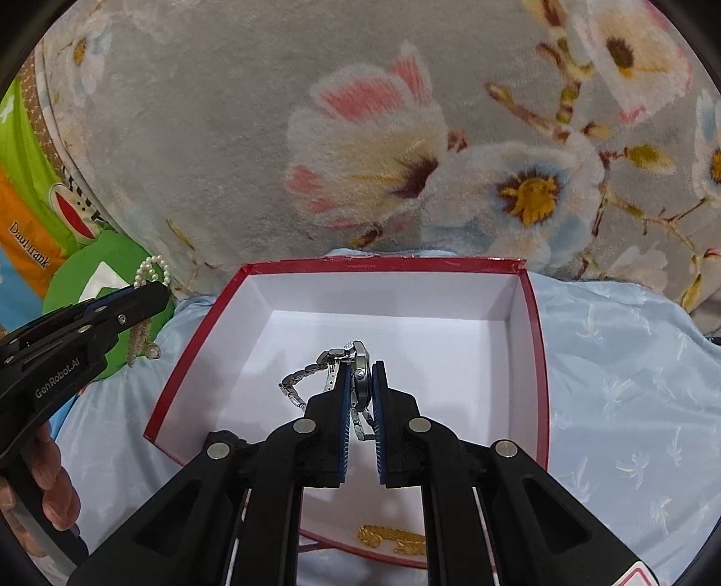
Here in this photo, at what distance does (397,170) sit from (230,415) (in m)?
0.324

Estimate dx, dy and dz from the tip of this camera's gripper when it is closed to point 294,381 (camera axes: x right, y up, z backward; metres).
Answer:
(-0.035, -0.003, -0.004)

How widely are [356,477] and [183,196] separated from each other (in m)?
0.395

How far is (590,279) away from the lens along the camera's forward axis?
28.5 cm

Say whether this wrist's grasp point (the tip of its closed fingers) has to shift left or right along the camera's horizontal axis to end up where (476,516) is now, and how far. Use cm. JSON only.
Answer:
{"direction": "right", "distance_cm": 2.2}

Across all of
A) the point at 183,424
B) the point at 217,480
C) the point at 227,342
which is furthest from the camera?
the point at 227,342

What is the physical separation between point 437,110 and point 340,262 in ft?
0.582

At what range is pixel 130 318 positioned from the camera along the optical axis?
10.9 cm

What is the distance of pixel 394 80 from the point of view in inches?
6.80

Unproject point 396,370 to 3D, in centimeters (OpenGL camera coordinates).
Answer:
(3.5, -7.0, -28.3)

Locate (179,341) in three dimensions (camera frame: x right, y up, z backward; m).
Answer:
(-0.295, -0.062, -0.379)

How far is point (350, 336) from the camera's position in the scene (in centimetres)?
32.7

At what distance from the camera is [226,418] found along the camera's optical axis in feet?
0.935

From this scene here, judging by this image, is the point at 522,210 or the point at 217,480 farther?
the point at 522,210

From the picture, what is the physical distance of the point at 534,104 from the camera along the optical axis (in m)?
0.156

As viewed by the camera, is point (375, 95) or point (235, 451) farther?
point (375, 95)

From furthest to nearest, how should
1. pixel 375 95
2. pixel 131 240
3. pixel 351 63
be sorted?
pixel 131 240 → pixel 375 95 → pixel 351 63

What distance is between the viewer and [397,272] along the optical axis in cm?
27.5

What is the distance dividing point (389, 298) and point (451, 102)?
8.25 inches

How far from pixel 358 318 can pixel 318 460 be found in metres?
0.276

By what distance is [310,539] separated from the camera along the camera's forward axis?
0.121m

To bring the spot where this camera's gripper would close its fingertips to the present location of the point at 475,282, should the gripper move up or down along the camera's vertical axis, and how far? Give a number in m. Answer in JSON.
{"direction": "up", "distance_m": 0.056}

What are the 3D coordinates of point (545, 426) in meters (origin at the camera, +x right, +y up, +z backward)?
(0.112, -0.075, -0.131)

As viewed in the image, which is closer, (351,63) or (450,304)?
(351,63)

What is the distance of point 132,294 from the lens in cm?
11.2

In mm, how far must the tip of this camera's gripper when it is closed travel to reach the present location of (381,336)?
188

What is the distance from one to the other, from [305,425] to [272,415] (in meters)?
0.234
